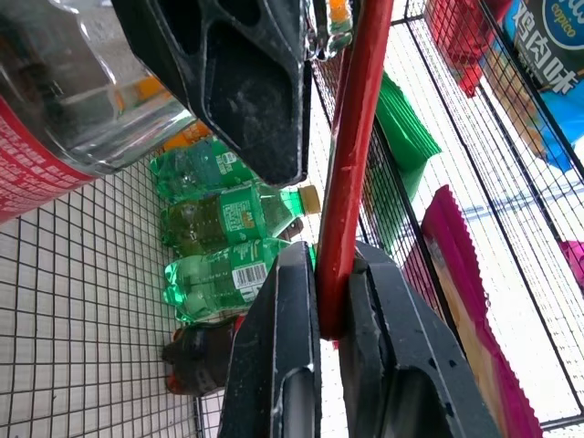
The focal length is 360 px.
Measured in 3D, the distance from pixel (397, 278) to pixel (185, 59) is 2.3in.
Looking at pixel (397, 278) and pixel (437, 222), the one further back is pixel (437, 222).
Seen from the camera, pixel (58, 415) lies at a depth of 7.7in.
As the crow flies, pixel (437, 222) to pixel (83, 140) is 6.9in.
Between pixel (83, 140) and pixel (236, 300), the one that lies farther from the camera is pixel (236, 300).
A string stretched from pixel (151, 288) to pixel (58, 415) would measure 5.8in.
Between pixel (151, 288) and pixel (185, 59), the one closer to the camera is pixel (185, 59).
